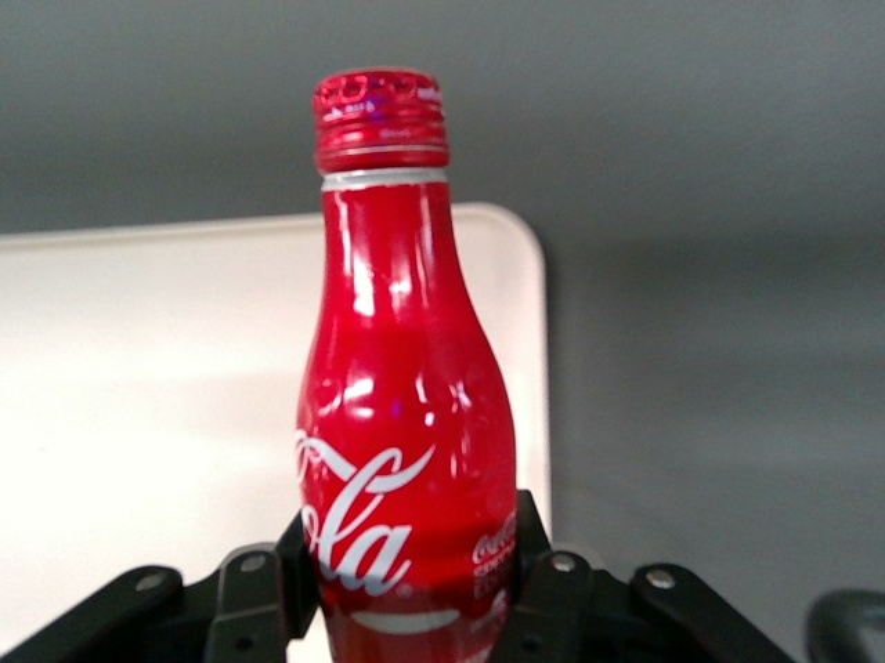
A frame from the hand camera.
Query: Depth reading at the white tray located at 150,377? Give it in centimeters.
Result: about 31.0 cm
